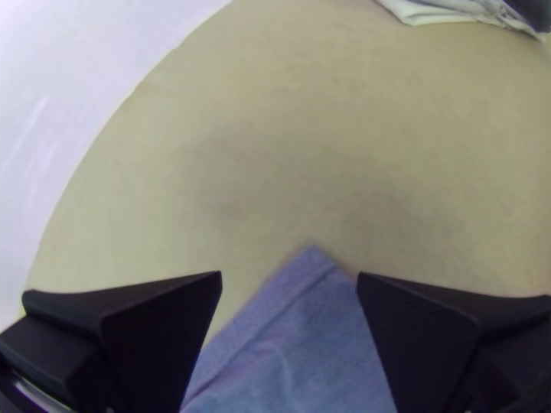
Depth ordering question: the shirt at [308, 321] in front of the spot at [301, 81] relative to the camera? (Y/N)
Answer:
Y
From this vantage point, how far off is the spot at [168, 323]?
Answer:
2.8 in
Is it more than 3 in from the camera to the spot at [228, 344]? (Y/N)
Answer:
Y
